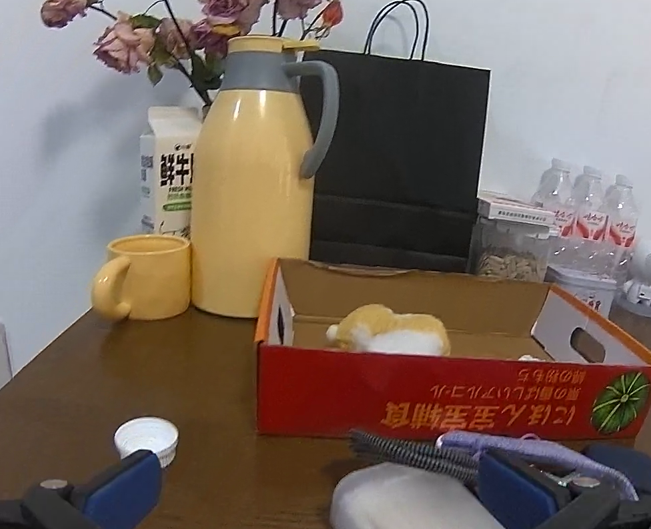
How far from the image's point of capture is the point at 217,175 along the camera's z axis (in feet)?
1.681

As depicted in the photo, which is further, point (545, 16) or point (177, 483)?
point (545, 16)

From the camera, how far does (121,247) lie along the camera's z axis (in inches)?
21.66

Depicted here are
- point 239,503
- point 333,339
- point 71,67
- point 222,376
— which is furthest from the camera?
point 71,67

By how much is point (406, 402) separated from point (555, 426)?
127mm

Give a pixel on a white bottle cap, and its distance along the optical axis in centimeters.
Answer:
(147, 436), 28.7 centimeters

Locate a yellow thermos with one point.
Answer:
[257,186]

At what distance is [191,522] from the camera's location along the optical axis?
0.240 meters

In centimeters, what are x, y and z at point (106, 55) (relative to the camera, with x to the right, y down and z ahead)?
(-24.7, -24.8, 49.9)

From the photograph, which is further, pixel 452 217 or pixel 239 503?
pixel 452 217

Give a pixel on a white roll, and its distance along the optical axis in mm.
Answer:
(417, 526), 202 mm

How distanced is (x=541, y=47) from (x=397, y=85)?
28.9cm

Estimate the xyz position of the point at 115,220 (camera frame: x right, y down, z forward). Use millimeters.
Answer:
(-351, -81, 784)

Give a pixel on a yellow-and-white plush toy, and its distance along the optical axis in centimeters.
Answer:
(391, 329), 40.2 centimeters

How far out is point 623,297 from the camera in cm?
76.1

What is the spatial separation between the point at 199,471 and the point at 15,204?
0.733 m

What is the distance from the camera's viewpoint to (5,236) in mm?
791

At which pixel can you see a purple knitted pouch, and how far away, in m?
(544, 449), 0.230 m

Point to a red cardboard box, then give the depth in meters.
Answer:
[457,399], 0.326 meters

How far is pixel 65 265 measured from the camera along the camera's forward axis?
803 millimetres

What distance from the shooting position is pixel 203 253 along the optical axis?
0.536 meters

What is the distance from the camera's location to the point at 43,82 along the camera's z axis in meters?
0.726

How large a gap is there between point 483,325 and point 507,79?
41.7 cm
